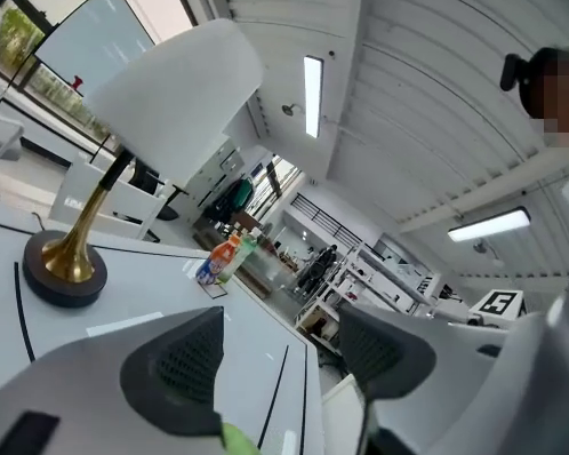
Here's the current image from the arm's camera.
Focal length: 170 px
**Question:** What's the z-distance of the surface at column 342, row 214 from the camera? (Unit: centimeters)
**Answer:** 511.7cm

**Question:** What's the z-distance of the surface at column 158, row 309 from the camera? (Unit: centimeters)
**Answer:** 25.5cm

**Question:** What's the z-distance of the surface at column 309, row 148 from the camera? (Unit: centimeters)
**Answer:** 335.8cm

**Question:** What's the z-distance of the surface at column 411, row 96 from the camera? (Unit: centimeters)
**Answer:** 124.1cm

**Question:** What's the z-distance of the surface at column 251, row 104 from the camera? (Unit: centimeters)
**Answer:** 299.0cm

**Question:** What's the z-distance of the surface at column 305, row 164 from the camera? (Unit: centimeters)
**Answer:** 375.1cm

